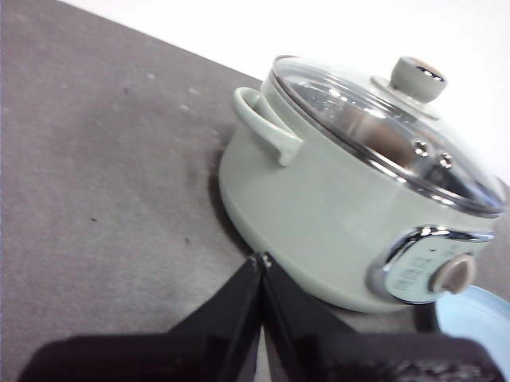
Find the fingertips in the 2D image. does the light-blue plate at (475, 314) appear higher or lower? Lower
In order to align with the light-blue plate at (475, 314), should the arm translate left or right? Right
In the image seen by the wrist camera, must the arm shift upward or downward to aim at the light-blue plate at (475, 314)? Down
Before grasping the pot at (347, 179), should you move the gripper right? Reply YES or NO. YES
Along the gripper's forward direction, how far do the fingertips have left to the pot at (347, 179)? 4.5 inches
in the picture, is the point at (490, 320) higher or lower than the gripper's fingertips Lower
